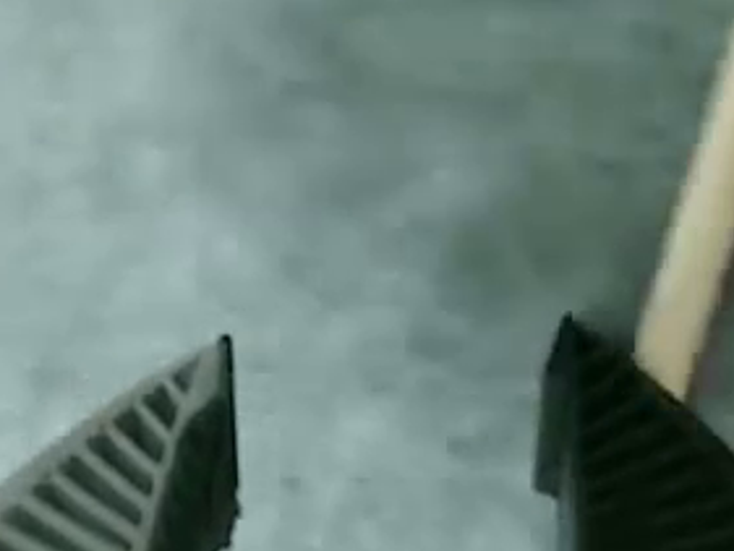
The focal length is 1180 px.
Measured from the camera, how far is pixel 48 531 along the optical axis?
3.87 inches

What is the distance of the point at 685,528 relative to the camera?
0.096 metres

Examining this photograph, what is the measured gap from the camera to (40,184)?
15.5 cm

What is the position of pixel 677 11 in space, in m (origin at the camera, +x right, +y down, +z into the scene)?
(0.031, -0.026, 0.115)

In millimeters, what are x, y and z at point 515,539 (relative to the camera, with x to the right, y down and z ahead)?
(17, 29, 134)

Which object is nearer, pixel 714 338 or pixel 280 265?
pixel 714 338

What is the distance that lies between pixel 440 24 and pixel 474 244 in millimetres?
24

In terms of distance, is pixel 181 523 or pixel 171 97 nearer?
pixel 181 523

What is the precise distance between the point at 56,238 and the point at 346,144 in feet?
0.149

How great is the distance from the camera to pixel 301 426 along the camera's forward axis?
14.4 centimetres

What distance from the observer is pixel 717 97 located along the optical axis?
114mm

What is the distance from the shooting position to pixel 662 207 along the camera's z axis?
11.9cm

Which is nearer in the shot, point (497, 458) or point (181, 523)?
point (181, 523)

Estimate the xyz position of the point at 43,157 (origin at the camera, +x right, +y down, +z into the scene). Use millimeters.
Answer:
(-42, -15, 153)

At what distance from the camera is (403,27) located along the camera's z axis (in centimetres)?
12.8

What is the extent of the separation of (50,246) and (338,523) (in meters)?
0.052

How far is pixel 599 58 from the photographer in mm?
119

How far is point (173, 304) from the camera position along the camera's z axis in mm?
149

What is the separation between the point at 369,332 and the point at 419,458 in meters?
0.015

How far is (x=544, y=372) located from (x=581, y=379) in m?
0.011
